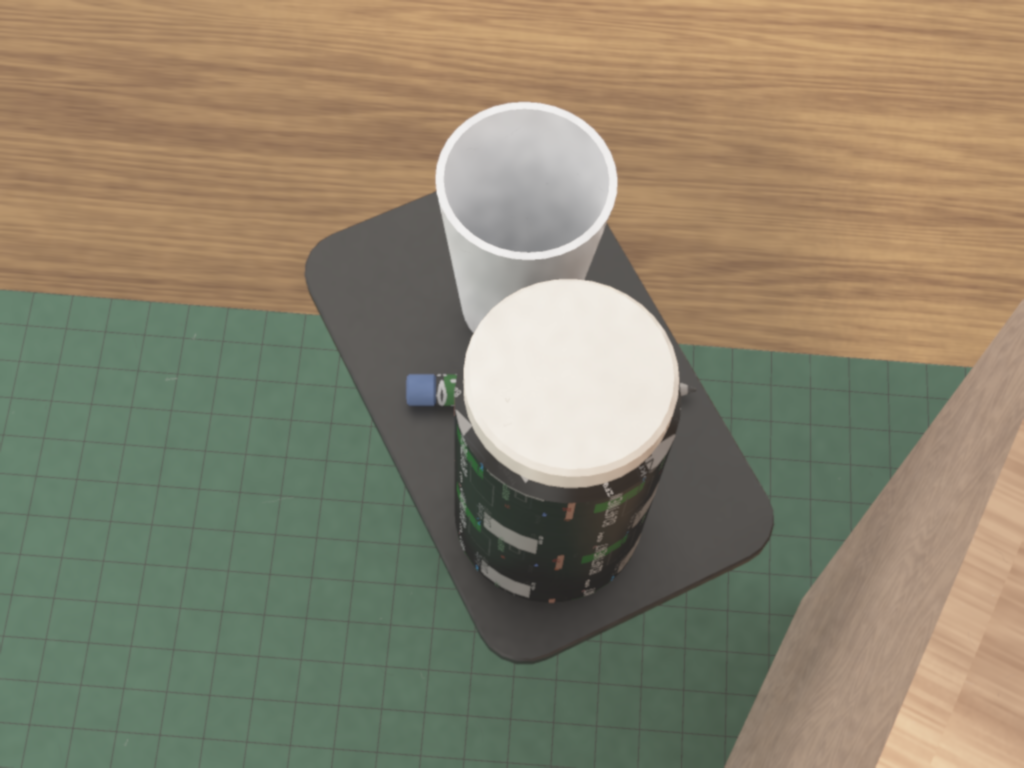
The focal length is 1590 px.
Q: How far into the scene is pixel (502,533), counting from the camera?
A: It's 60.3 centimetres away.
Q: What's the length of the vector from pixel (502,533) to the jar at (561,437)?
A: My estimate is 7.7 centimetres.
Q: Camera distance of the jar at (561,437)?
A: Looks like 54.0 centimetres.
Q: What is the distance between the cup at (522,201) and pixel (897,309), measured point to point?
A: ~103.3 centimetres
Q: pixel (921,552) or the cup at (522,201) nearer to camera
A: Pixel (921,552) is closer.
